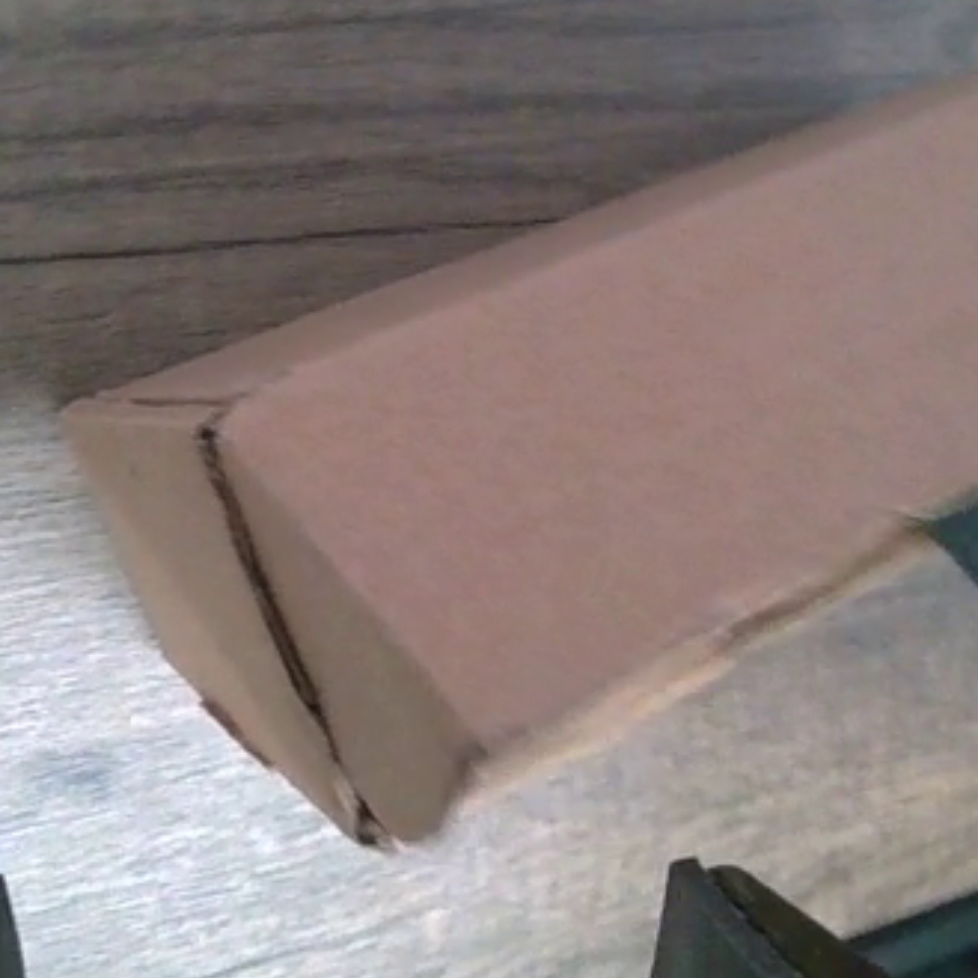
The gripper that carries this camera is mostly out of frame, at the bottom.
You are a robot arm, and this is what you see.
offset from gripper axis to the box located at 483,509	1.2 cm to the right; 3.0 cm up.
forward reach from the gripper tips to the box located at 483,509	1.9 cm.
